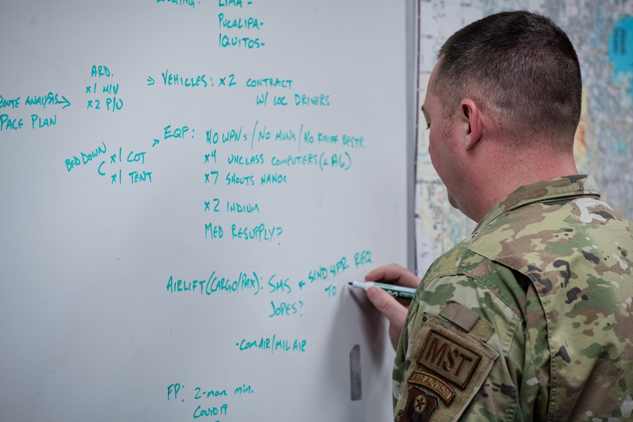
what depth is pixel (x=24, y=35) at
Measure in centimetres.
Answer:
Approx. 72.0 centimetres.
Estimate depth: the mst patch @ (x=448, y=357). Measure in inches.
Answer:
Approx. 23.8 inches.
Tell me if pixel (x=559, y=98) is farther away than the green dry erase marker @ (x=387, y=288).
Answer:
No.
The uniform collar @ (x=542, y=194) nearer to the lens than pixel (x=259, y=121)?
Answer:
Yes.
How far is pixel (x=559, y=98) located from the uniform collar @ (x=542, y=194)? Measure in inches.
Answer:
Approx. 4.8 inches.
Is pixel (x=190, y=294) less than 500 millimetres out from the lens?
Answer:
No.
